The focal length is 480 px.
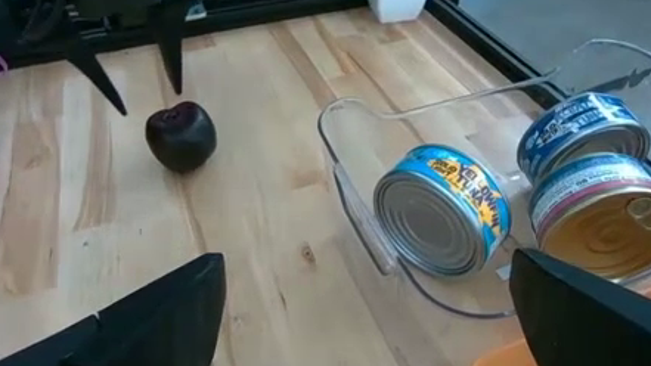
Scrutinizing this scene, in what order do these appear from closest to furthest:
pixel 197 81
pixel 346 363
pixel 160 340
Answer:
pixel 160 340, pixel 346 363, pixel 197 81

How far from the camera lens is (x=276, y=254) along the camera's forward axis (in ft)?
1.142

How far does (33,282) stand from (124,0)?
20.2cm

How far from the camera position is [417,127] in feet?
1.489

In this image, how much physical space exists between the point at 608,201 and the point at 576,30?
8.144 ft

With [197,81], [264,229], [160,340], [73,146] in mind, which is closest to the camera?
[160,340]

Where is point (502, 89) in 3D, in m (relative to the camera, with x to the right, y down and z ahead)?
(0.181, -0.096, 0.489)

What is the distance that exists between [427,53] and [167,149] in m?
0.321

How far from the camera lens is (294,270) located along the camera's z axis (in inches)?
13.31

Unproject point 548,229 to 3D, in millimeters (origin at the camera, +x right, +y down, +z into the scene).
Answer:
(136, 28, 289)

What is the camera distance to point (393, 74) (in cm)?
52.1

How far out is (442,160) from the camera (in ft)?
0.938

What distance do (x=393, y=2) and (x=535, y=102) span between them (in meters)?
0.217

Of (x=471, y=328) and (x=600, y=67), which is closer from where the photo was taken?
(x=471, y=328)

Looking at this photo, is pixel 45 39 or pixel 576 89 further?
pixel 576 89

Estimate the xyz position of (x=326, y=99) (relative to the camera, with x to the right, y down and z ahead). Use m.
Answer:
(0.002, -0.084, 0.490)

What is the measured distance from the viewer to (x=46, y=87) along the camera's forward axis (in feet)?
1.685

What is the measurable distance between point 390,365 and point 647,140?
0.234 meters

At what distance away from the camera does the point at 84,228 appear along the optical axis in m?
0.369

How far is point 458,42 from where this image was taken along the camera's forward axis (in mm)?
574

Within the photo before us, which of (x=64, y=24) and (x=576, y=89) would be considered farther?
(x=576, y=89)

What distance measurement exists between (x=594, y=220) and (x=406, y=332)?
0.132m

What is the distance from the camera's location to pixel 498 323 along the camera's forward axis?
304mm
